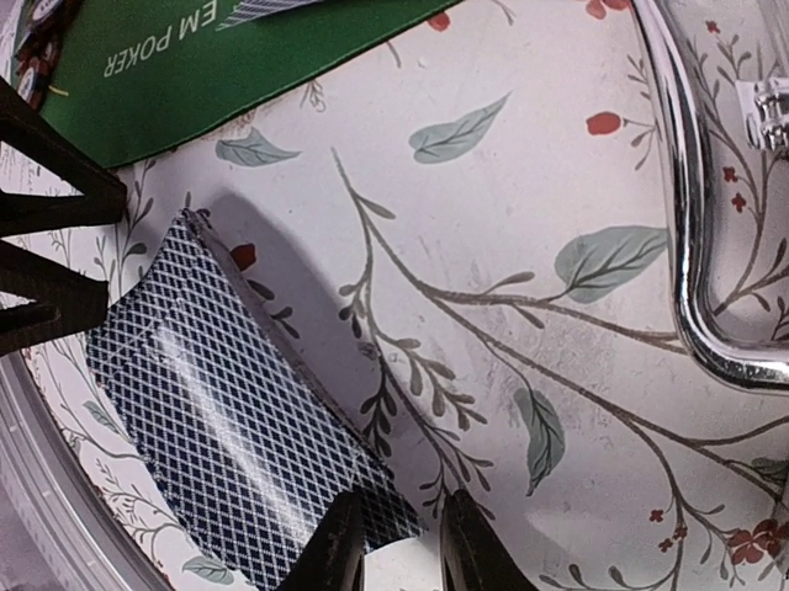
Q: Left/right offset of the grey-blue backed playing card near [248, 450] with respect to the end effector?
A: left 4 centimeters
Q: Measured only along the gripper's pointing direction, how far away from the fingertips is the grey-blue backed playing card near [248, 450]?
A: 1 centimeter
